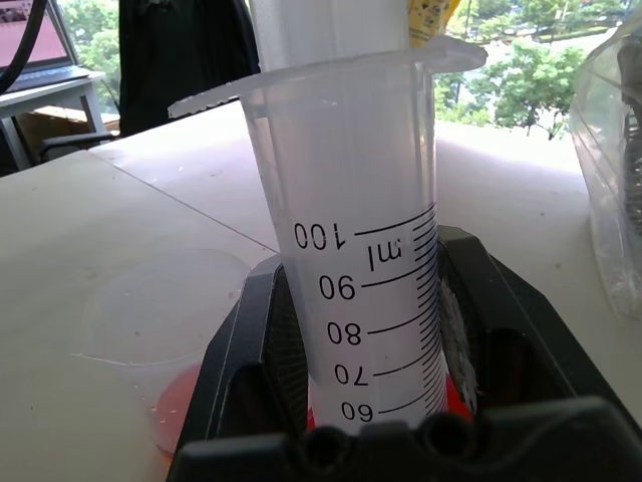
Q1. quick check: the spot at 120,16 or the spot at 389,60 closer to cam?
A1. The spot at 389,60.

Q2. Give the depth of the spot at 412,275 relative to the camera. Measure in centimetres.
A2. Roughly 7.7 centimeters.

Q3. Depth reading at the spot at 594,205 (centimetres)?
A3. Roughly 28.6 centimeters.

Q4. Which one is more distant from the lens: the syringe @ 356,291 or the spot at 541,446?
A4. The syringe @ 356,291.

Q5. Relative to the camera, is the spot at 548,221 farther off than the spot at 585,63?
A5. Yes.

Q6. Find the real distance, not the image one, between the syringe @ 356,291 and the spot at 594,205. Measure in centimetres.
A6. Roughly 28.8 centimeters.

